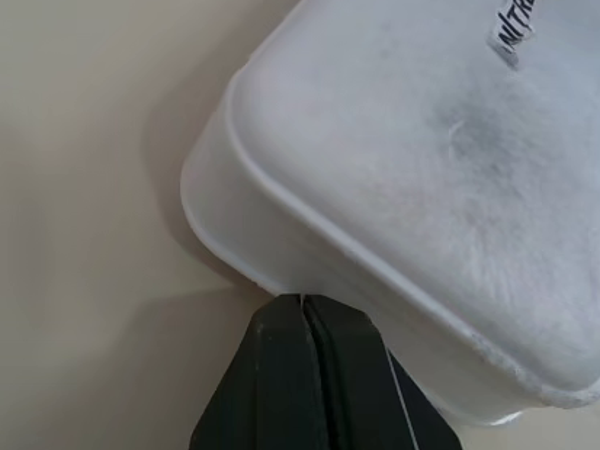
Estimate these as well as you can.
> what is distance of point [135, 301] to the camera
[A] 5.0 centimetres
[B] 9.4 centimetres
B
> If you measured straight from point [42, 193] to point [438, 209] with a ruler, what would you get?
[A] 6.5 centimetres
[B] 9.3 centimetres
A
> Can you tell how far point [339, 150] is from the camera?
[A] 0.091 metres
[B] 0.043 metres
A
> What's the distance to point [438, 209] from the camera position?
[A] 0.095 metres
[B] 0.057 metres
A
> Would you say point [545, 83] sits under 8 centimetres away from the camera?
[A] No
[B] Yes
A
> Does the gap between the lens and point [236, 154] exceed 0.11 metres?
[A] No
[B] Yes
A
